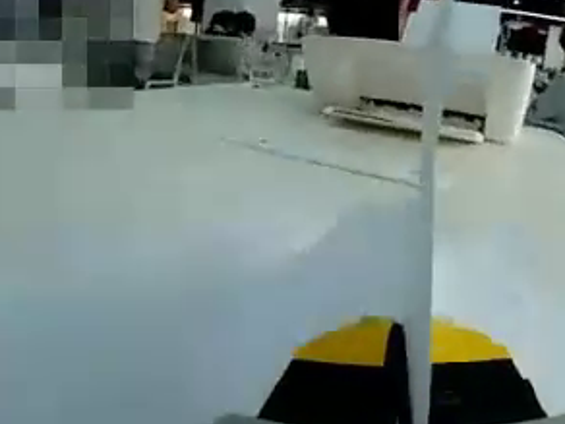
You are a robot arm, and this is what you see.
Q: The spot at (374, 138) is how far from the camera? Measure in cm. Round it. Just the number.
A: 58
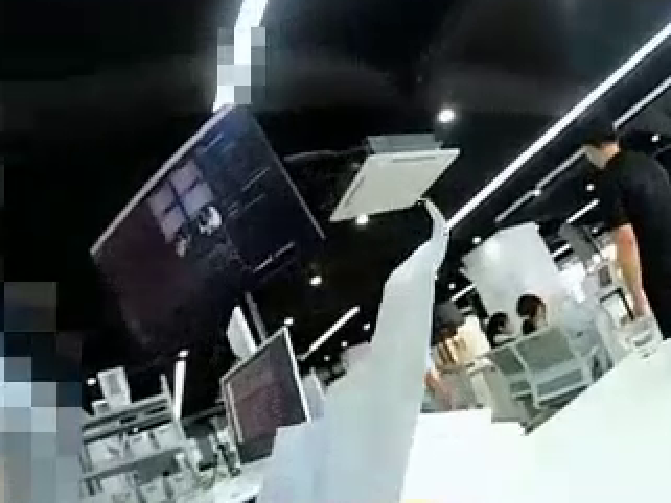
Q: The dark screen at (212, 222) is how far from the camera? Measure in cm. Round it. Just the number.
A: 89
